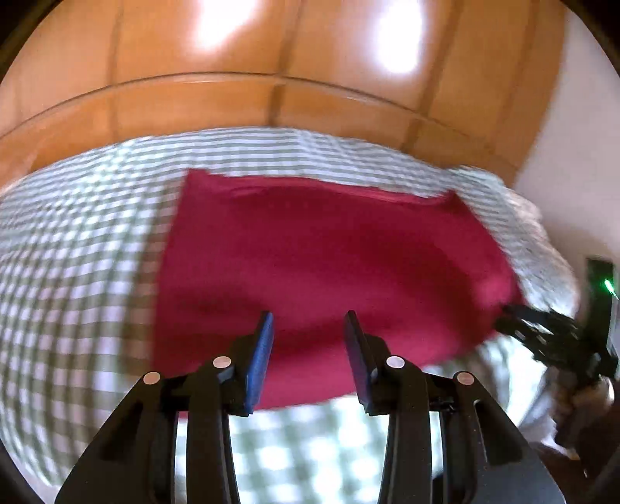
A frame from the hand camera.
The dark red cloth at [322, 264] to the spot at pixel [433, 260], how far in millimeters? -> About 135mm apart.
